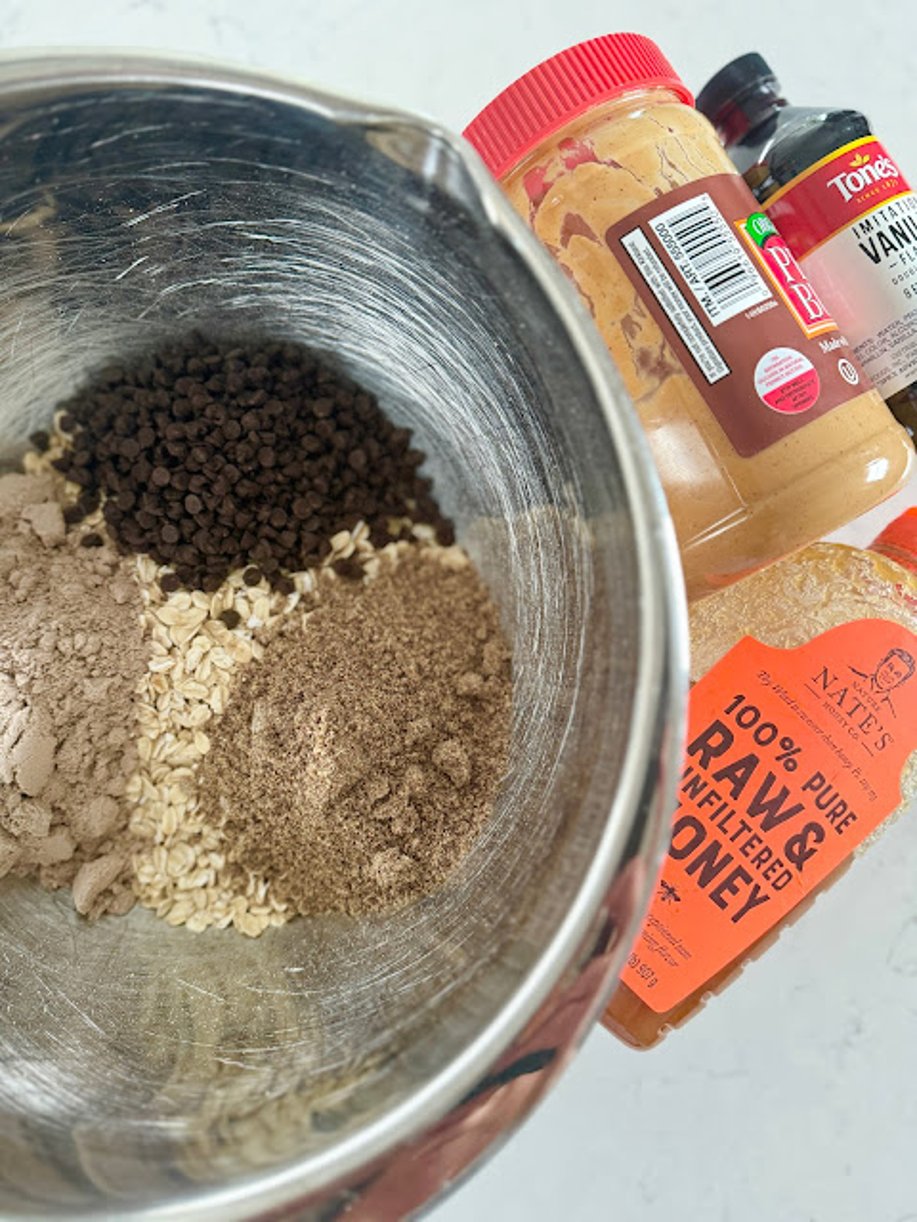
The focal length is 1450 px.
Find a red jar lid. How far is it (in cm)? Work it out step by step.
Position in the image: (568, 94)
Opposite edges: (470, 140), (660, 50)
Size in pixels = √((660 - 470)² + (140 - 50)²) = 210 px
Physical size ≈ 8.5 cm
Distance = focal length · physical size / size in pixels = 1450 · 8.5 / 210 = 58.7 cm
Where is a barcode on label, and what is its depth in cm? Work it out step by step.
Position in the image: (709, 258)
Opposite edges: (677, 207), (744, 310)
Size in pixels = √((744 - 677)² + (310 - 207)²) = 123 px
Physical size ≈ 5.0 cm
Distance = focal length · physical size / size in pixels = 1450 · 5.0 / 123 = 58.9 cm
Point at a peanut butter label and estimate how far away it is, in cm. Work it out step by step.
Position in the image: (736, 310)
Opposite edges: (660, 197), (810, 419)
Size in pixels = √((810 - 660)² + (419 - 197)²) = 268 px
Physical size ≈ 10.9 cm
Distance = focal length · physical size / size in pixels = 1450 · 10.9 / 268 = 59.0 cm
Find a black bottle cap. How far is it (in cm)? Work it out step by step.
Position in the image: (734, 84)
Opposite edges: (698, 109), (767, 62)
Size in pixels = √((767 - 698)² + (109 - 62)²) = 83 px
Physical size ≈ 3.7 cm
Distance = focal length · physical size / size in pixels = 1450 · 3.7 / 83 = 64.6 cm
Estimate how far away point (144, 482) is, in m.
0.671
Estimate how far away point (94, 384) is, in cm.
68.6
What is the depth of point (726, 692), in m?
0.632
